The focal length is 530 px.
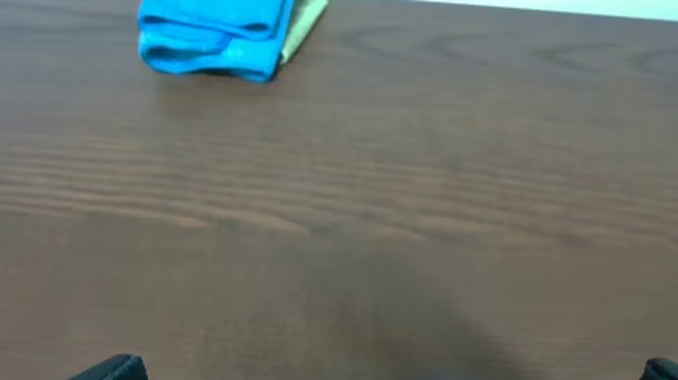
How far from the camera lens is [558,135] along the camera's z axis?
0.407 m

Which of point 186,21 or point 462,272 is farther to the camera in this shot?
point 186,21

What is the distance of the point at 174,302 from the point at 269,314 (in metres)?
0.052

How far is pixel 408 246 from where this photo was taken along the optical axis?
0.325 meters

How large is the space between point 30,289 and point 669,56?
1.884 feet

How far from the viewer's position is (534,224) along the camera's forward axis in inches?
13.29

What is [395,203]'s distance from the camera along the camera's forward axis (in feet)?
1.151

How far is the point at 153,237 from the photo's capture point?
0.329m

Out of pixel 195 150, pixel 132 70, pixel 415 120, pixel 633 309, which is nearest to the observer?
pixel 633 309

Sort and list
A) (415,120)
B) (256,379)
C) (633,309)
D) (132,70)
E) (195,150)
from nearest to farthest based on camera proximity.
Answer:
(256,379)
(633,309)
(195,150)
(415,120)
(132,70)

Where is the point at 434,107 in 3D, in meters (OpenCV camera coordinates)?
(0.080, -0.068, 0.432)

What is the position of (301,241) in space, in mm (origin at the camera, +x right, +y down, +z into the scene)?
(-22, 31, 327)

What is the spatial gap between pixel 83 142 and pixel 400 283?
0.825ft

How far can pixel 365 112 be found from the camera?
42.5 centimetres

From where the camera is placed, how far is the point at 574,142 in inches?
15.82

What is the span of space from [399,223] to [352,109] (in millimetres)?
127

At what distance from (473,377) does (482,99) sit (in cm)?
25.4

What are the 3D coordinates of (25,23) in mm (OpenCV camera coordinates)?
(-292, -156, 522)

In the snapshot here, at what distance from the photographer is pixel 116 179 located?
1.202 ft

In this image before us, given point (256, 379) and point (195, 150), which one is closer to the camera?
point (256, 379)

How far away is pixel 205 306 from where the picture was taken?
0.964ft

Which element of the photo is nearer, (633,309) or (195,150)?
(633,309)

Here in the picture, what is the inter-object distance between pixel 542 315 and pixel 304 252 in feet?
0.467
